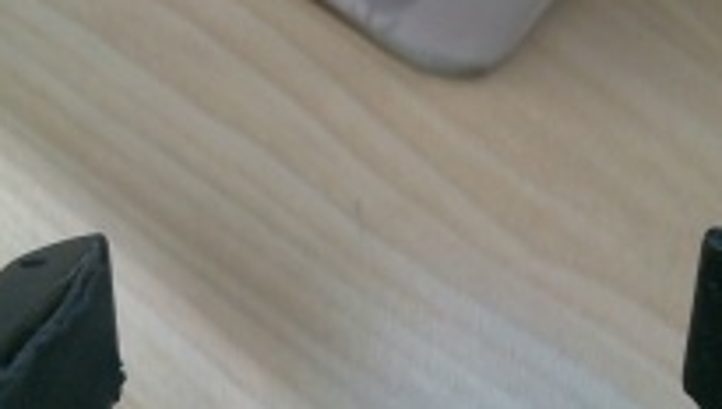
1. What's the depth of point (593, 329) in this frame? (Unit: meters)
About 0.166 meters.
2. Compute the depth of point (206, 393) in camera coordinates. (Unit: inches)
About 5.6 inches.
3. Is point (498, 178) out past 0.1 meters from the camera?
Yes.
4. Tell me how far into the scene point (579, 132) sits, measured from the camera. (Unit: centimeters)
About 19.5 centimeters.
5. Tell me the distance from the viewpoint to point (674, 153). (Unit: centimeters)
About 19.8 centimeters.
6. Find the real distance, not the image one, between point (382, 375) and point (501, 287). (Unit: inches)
About 1.4 inches.
